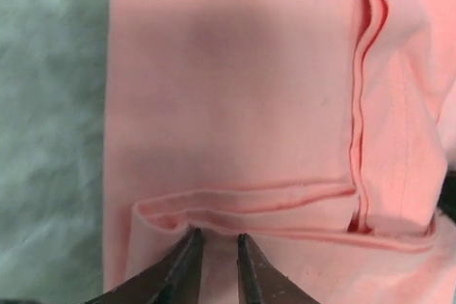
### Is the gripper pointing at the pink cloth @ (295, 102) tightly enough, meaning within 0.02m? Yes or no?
no

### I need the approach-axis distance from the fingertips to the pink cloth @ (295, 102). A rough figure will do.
0.04m

